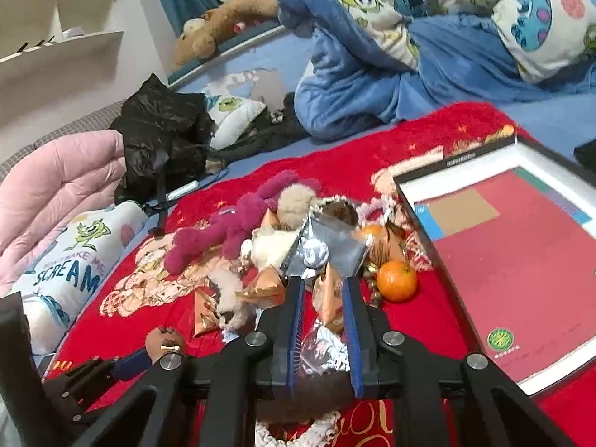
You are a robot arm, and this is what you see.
1 in: is the orange @ (396, 281) wider than that?
Yes.
Quick one: depth of the magenta plush toy? Roughly is fine.
About 17 in.
